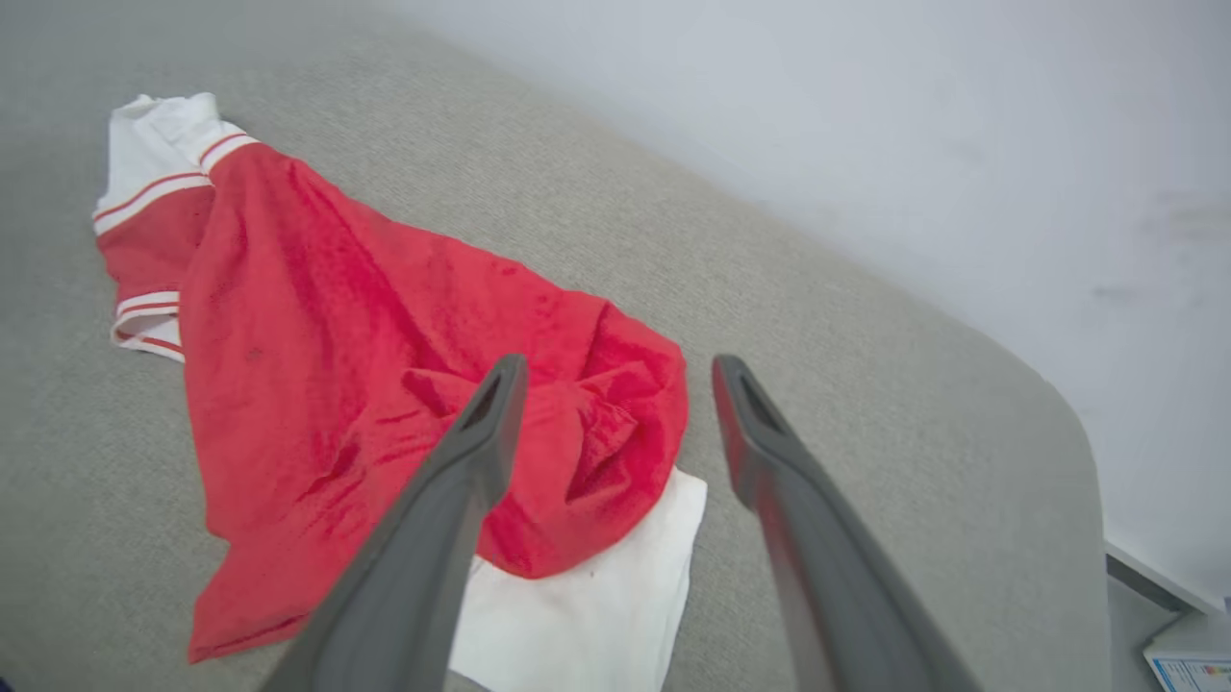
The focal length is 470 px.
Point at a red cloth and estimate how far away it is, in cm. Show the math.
Pixel: (352, 315)
Endpoints: (189, 409), (623, 315)
Span in pixels = √((623 − 189)² + (409 − 315)²) = 444 px
Real span ≈ 22.6 cm
Depth = focal length × real span ÷ span in pixels = 470 × 22.6 ÷ 444 = 23.9 cm
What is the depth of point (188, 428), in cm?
23.4
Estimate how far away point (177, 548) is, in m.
0.211
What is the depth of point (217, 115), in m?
0.307
